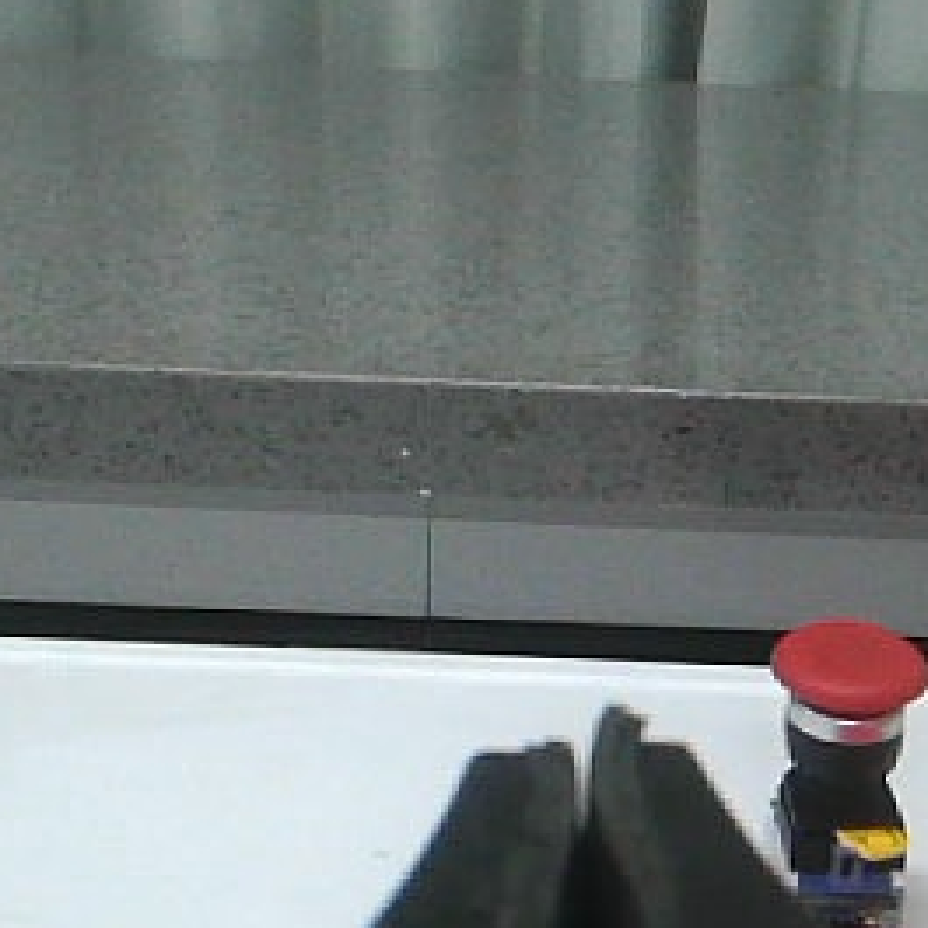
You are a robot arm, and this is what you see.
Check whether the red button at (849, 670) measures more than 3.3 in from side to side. Nope
